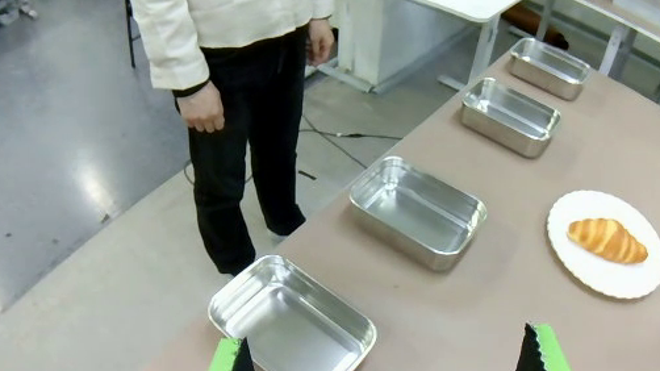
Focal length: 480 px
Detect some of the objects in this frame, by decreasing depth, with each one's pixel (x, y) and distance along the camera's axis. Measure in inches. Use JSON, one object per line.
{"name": "metal tray", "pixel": [550, 69], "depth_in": 42.0}
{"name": "metal tray", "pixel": [523, 125], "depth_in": 35.6}
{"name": "metal tray", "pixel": [424, 217], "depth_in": 28.5}
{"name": "croissant", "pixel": [608, 240], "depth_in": 26.6}

